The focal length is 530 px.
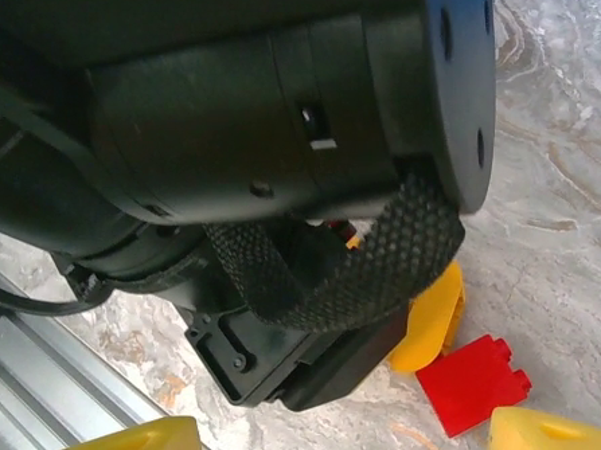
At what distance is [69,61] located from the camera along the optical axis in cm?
7.1

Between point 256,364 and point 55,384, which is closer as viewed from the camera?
point 256,364

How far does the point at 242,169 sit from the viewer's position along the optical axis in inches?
2.84

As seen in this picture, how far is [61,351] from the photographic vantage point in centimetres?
34.1

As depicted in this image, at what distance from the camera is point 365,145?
6.3 centimetres

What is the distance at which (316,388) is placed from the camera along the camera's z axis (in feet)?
0.625

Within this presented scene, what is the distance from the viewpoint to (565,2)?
0.318m

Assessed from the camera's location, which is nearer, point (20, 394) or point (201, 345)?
point (201, 345)

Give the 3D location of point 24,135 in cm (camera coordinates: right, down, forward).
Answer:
(-4.9, -1.6, 9.7)

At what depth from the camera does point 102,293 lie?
6.28 inches

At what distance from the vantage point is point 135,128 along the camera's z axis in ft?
0.241

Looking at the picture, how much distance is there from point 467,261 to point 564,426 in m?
0.205

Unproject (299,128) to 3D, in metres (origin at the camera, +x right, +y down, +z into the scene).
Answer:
(0.000, -0.012, 0.064)

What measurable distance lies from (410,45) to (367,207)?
25mm

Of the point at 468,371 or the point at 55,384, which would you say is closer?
the point at 468,371

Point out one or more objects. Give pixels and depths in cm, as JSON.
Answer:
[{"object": "red brick", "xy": [473, 383], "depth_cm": 22.3}]

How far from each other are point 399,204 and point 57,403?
323mm
